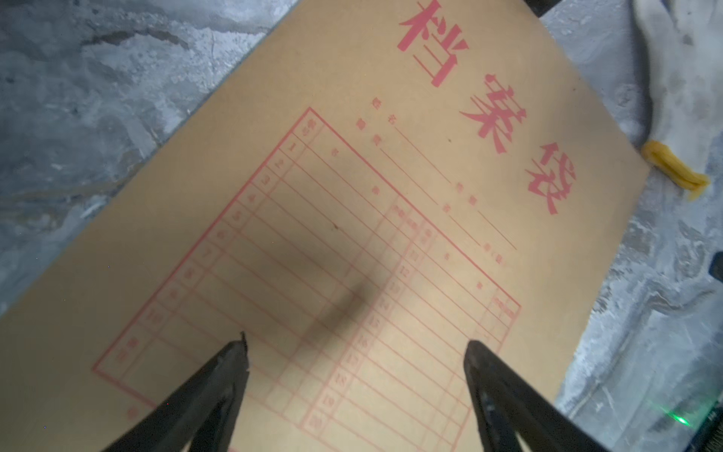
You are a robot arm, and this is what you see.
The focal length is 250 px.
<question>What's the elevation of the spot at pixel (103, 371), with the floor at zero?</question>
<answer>0.000 metres</answer>
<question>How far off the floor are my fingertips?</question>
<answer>0.034 metres</answer>
